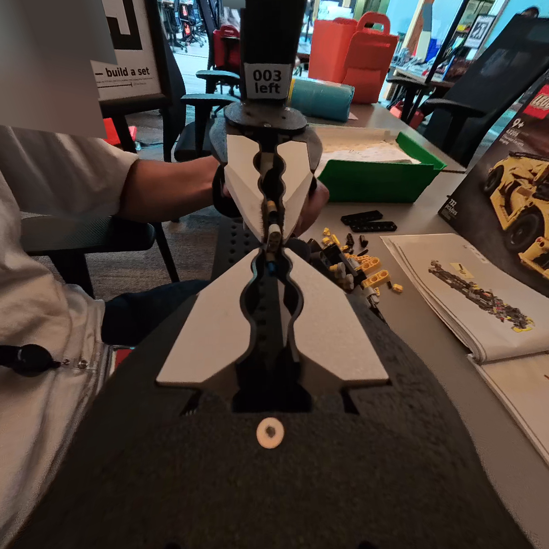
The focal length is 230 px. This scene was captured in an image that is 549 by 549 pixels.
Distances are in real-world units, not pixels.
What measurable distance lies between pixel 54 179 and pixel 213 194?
0.236m

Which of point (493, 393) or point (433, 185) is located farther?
point (433, 185)

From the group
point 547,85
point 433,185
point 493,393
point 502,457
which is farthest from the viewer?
point 433,185

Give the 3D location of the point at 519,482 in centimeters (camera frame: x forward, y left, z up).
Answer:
(23.4, -24.9, -21.1)

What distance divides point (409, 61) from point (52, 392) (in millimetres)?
4409

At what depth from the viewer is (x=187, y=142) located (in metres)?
1.210

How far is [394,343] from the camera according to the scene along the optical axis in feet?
0.244

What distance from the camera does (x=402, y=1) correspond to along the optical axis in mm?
4231

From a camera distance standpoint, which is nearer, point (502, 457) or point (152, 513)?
point (152, 513)

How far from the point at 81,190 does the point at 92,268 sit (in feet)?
3.563

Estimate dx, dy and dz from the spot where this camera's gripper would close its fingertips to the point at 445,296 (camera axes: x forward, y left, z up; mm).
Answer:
(228, -282, -52)

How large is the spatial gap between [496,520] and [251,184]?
6.34 inches

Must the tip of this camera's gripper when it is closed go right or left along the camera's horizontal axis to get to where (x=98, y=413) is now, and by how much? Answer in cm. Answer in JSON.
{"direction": "left", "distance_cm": 4.3}

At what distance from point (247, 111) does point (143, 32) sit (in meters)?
0.423

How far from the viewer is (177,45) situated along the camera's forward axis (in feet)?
14.690

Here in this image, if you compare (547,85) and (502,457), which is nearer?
(502,457)

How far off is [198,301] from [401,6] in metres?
6.903

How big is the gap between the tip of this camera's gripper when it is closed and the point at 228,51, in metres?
3.240

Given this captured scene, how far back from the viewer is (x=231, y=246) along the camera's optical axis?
0.382 metres

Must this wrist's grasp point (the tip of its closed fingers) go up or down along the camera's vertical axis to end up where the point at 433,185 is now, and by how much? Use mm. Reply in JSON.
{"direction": "up", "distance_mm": 246}

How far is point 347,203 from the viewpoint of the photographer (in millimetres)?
558

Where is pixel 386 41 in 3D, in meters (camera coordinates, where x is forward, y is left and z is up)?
(1.052, -0.510, 1.062)

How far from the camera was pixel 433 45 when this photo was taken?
12.635 feet

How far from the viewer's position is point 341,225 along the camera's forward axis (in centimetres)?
49.4

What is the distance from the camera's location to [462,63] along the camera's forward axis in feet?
7.954

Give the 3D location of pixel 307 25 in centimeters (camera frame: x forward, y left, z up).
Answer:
(335.1, -47.6, 363.0)

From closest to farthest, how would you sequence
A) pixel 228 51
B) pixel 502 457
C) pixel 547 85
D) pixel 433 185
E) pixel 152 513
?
pixel 152 513 < pixel 502 457 < pixel 547 85 < pixel 433 185 < pixel 228 51
